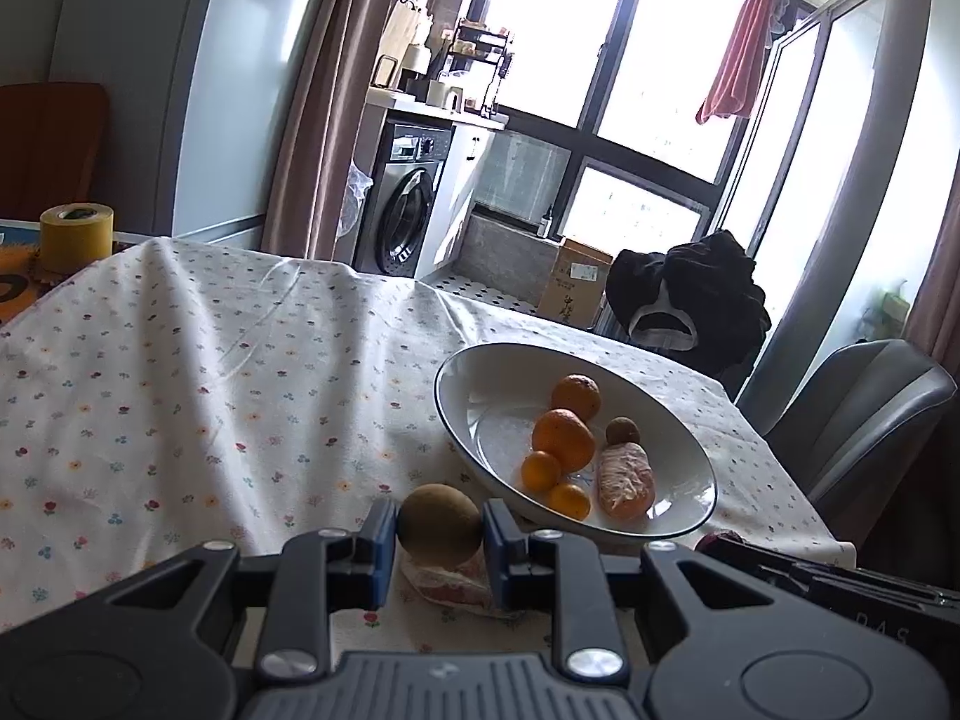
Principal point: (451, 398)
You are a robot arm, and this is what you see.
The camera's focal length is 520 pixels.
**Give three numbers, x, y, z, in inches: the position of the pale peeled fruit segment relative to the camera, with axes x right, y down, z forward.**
(4.7, 2.4, 12.7)

